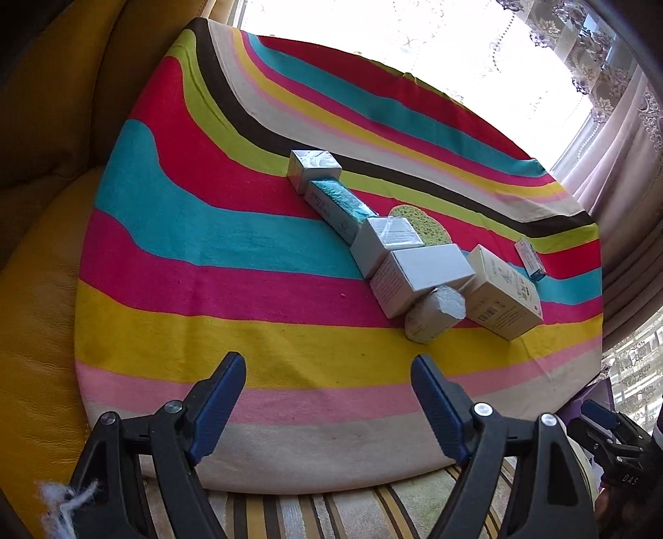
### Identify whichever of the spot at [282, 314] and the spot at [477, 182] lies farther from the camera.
Looks like the spot at [477, 182].

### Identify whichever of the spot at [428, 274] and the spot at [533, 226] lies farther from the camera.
Looks like the spot at [533, 226].

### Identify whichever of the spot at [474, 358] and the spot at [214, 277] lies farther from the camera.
Looks like the spot at [474, 358].

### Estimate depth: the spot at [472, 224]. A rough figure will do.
It's 342mm away.

